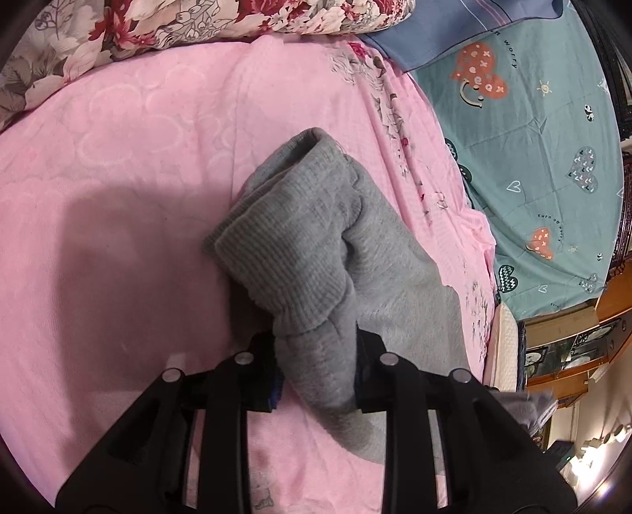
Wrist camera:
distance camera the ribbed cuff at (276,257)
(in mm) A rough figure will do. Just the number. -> 81
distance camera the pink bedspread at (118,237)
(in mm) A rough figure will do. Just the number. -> 75
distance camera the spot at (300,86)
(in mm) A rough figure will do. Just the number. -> 193
